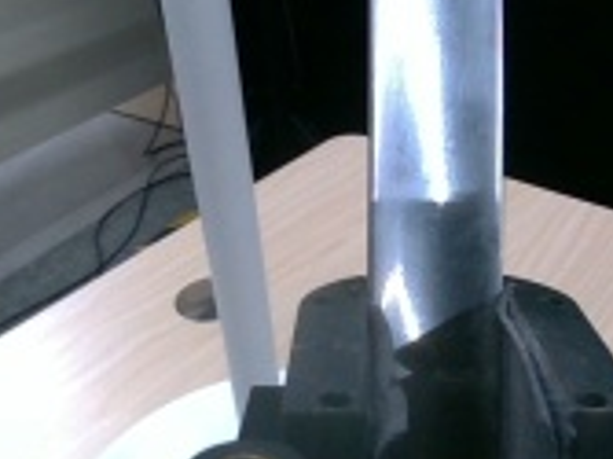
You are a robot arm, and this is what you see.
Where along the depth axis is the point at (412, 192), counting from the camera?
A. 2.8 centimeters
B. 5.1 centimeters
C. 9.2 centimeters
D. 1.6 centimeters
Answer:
C
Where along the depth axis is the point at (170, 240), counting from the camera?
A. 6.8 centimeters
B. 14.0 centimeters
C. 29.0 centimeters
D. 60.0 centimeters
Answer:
D
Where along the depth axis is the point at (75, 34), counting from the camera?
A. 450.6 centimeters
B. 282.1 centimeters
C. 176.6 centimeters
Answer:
C
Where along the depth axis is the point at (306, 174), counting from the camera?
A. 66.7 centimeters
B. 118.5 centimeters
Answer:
A
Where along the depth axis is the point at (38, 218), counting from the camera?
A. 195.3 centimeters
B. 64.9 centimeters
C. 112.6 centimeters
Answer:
A
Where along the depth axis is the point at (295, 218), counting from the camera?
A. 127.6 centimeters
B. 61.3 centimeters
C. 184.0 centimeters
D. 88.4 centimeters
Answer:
B
